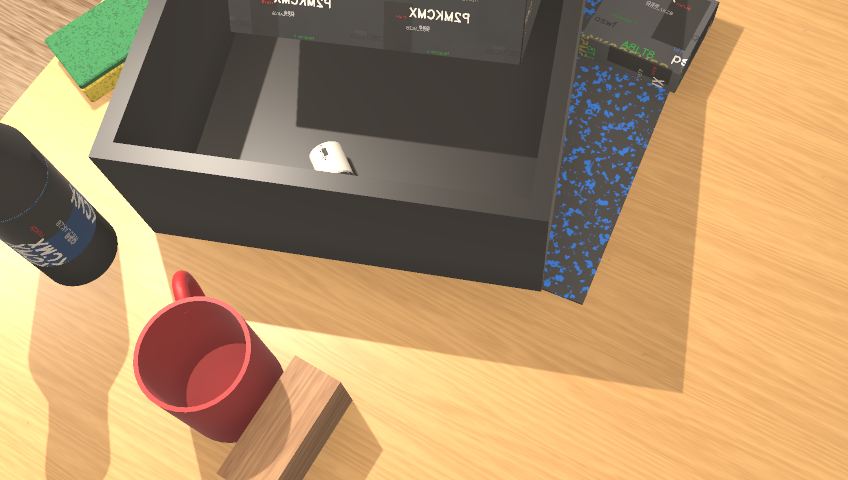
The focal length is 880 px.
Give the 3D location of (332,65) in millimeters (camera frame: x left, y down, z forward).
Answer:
(76, -144, 729)

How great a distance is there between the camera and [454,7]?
595 millimetres

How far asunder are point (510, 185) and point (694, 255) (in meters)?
0.144

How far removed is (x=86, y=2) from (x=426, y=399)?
1.541 meters

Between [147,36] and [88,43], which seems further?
[88,43]

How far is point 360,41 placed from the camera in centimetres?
62.2

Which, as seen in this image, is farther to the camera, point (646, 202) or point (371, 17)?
point (646, 202)

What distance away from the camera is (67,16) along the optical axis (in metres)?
1.830

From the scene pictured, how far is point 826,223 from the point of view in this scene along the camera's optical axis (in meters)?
0.641

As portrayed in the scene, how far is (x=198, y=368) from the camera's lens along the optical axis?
0.632 m

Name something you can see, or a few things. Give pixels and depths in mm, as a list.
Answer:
- box (648,37): 684 mm
- sponge (98,44): 728 mm

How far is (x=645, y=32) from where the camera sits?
0.686 m

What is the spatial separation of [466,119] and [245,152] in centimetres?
17.8

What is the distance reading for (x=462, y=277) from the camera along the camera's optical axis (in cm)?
64.3

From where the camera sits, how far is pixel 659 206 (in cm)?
65.7

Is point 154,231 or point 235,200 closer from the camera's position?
point 235,200

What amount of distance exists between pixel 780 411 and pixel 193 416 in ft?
1.253

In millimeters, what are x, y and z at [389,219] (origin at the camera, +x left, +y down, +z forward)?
(22, -13, 572)
